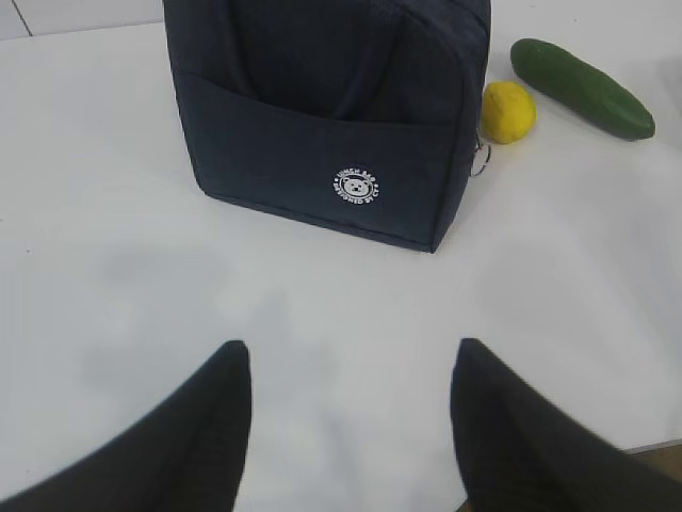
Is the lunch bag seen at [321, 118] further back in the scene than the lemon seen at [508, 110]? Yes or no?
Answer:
No.
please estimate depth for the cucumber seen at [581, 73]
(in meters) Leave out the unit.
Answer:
0.513
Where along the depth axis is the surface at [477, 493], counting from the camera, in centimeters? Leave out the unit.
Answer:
10.0
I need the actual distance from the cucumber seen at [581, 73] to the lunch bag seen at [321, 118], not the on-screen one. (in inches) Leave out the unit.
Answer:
12.0
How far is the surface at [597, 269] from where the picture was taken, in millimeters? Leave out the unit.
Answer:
420
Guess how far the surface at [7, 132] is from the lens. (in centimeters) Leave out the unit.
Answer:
53.1
